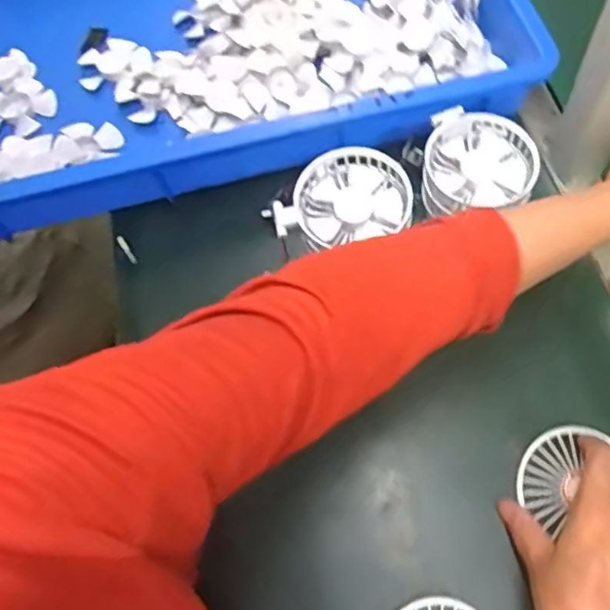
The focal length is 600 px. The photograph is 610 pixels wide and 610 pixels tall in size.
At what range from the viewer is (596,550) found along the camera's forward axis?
0.347 meters

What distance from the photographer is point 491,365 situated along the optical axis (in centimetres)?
48.0

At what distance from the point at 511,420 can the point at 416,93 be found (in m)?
0.275

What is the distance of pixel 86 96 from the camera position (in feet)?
1.986

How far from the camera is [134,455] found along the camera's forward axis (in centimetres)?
23.0

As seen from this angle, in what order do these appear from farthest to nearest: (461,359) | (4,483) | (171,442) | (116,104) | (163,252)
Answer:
(116,104), (163,252), (461,359), (171,442), (4,483)

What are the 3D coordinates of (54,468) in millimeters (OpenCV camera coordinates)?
(-78, 50, 213)

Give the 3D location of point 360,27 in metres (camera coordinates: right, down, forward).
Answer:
(0.053, -0.263, 0.539)

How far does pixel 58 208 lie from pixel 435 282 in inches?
13.14

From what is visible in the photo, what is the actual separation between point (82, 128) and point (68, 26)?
0.150 metres

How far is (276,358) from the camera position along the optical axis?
11.18 inches

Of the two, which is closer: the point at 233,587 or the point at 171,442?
the point at 171,442

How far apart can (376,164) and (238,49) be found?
0.684 feet

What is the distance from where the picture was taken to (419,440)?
0.471 metres

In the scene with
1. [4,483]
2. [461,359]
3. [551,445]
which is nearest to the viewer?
[4,483]

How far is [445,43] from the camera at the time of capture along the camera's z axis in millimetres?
528

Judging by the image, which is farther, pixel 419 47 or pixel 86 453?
pixel 419 47

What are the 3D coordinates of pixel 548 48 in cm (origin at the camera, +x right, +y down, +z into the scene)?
(21.3, -22.5, 48.1)

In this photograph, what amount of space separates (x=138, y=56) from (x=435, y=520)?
0.508 metres

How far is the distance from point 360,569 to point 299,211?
0.258 meters

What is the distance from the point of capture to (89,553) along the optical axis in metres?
0.211

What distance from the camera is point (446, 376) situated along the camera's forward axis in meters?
0.483

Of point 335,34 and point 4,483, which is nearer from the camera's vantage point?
point 4,483
